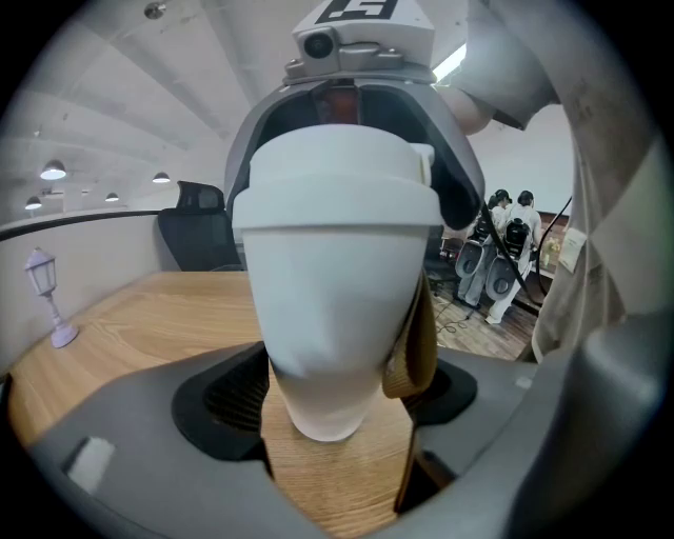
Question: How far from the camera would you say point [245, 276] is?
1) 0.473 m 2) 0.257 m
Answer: 1) 0.473 m

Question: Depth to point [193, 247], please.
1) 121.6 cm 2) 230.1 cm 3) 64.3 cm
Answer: 3) 64.3 cm

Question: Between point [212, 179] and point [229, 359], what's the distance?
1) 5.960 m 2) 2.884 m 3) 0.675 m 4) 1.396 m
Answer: 1) 5.960 m

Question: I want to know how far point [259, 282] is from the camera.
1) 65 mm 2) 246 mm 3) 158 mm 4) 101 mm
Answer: 1) 65 mm

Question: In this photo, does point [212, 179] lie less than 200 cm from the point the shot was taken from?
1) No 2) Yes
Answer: 1) No

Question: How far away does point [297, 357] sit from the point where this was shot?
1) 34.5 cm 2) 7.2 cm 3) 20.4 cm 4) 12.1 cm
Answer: 2) 7.2 cm

